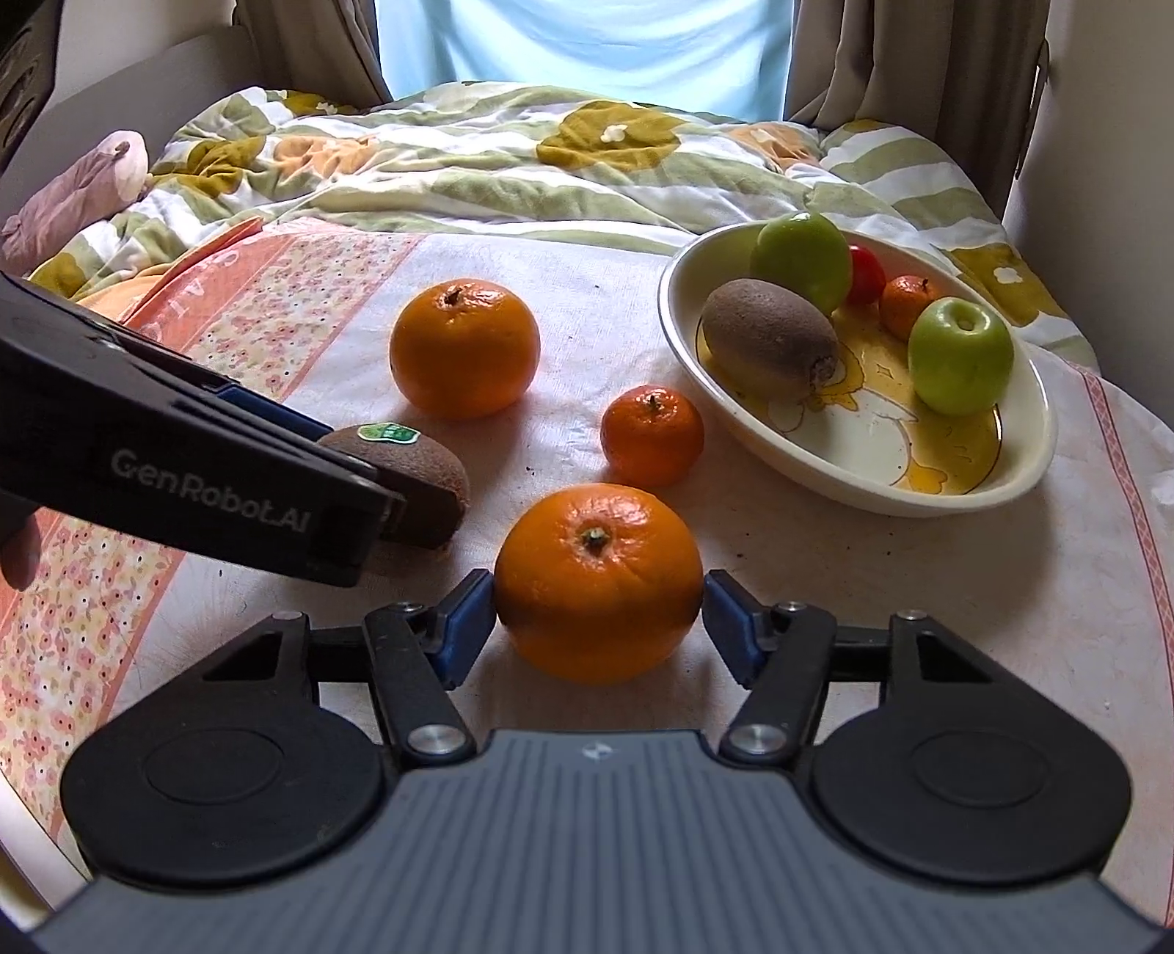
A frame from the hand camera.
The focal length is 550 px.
depth of the green apple seen at (960, 346)
A: 5 cm B: 19 cm C: 3 cm D: 10 cm

B

For a 10 cm opening, is the large orange seen at (596, 577) narrow enough?
A: Yes B: No

A

In this image, which is closer: the large orange seen at (596, 577) or the bowl seen at (862, 442)?
A: the large orange B: the bowl

A

Give me the direct distance from the bowl seen at (862, 442) to the large orange seen at (596, 577).
A: 7 cm B: 15 cm C: 33 cm

B

